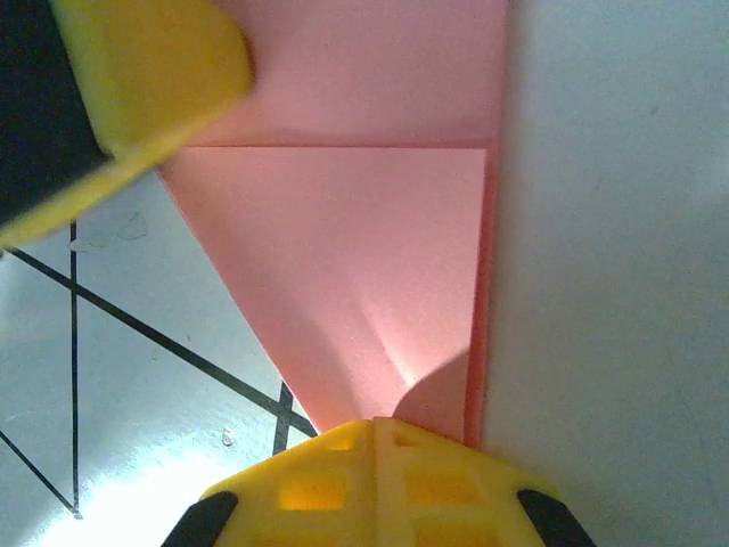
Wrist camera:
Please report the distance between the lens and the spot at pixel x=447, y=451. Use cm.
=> 7.5
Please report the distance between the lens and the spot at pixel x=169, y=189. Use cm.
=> 11.9
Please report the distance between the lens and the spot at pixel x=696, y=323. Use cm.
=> 6.2
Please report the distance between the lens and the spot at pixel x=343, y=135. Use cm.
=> 8.7
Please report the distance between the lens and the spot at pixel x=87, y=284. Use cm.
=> 15.1
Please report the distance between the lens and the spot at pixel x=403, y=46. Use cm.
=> 7.8
